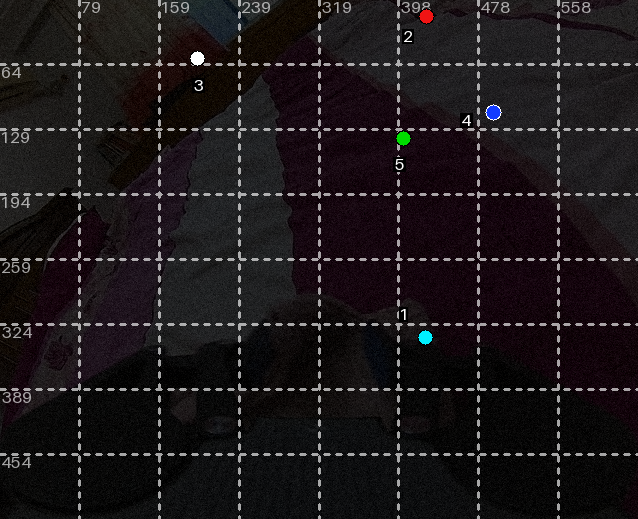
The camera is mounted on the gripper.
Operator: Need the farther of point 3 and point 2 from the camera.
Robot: point 3
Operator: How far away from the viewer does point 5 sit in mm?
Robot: ~289 mm
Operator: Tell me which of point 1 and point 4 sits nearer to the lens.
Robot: point 1
